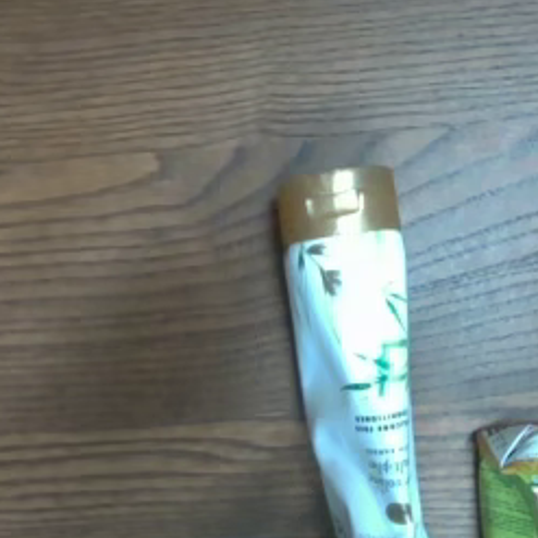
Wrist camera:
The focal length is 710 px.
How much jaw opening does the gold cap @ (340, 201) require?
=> 0.9 inches
